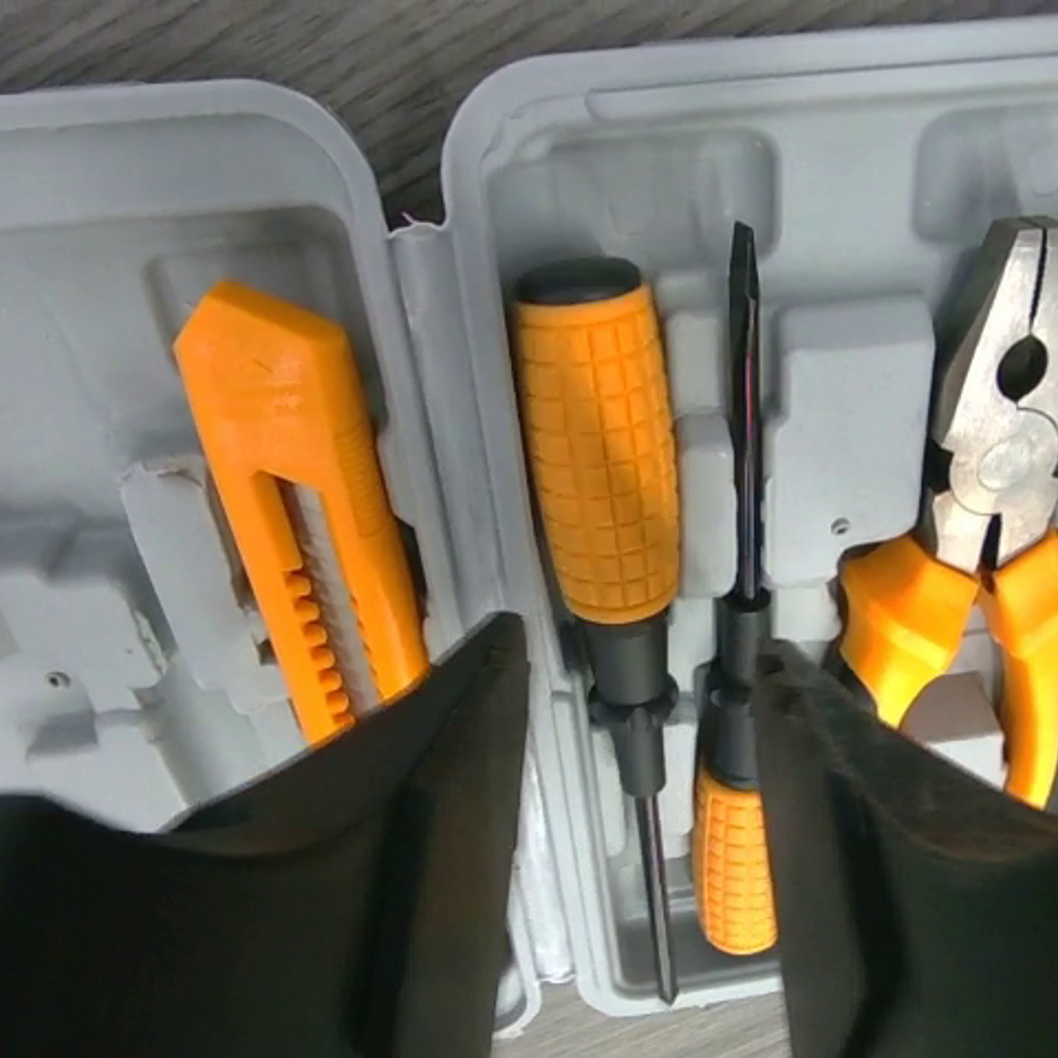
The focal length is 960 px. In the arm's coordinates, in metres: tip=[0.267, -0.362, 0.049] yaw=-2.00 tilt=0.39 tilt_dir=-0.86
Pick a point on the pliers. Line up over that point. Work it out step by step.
Pliers: at (986, 556)
Spot straight below the gripper: (631, 620)
Gap right in the picture ≈ 0.065 m
Gap up in the picture ≈ 0.001 m
Picture right, in the arm's axes = (cos(yaw), sin(yaw)) = (cos(-2.00), sin(-2.00)) = (-0.416, -0.909)
Picture up, in the arm's axes = (-sin(yaw), cos(yaw)) = (0.909, -0.416)
Move = gap right × picture right + gap up × picture up = 0.065 × (-0.416, -0.909) + 0.001 × (0.909, -0.416) = (-0.026, -0.060) m
Target = tip + move = (0.267, -0.362) + (-0.026, -0.060) = (0.241, -0.422) m
Distance to move = √((-0.026)² + (-0.060)²) = 0.065 m
Already lined up (within 0.02 m)? 0.065 ≥ 0.02, so no
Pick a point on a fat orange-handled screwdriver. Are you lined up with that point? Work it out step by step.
Fat orange-handled screwdriver: at (591, 358)
Spot straight below the gripper: (631, 620)
Gap right in the picture ≈ -0.005 m
Gap up in the picture ≈ 0.044 m
Picture right, in the arm's axes = (cos(yaw), sin(yaw)) = (cos(-2.00), sin(-2.00)) = (-0.416, -0.909)
Picture up, in the arm's axes = (-sin(yaw), cos(yaw)) = (0.909, -0.416)
Move = gap right × picture right + gap up × picture up = -0.005 × (-0.416, -0.909) + 0.044 × (0.909, -0.416) = (0.042, -0.014) m
Target = tip + move = (0.267, -0.362) + (0.042, -0.014) = (0.309, -0.376) m
Distance to move = √(0.042² + (-0.014)²) = 0.044 m
Lined up (within 0.02 m)? 0.044 ≥ 0.02, so no
